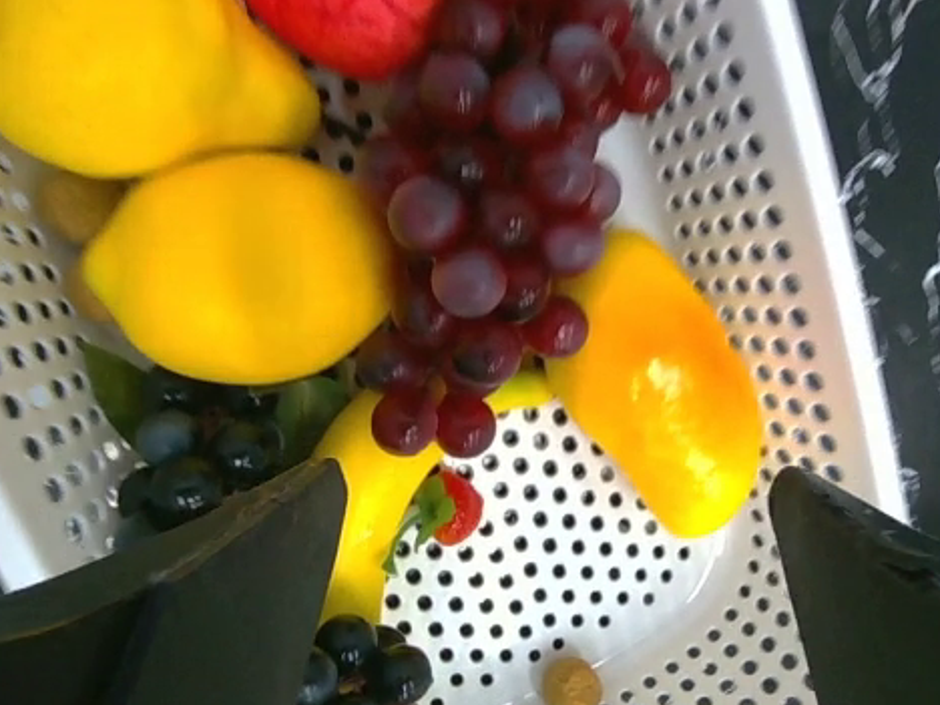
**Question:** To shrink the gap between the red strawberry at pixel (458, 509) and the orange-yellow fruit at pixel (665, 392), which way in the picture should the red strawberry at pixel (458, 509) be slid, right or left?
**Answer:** right

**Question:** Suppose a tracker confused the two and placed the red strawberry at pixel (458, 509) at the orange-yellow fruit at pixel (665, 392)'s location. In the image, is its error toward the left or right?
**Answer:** right

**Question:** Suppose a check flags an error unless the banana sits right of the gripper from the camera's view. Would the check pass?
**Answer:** no

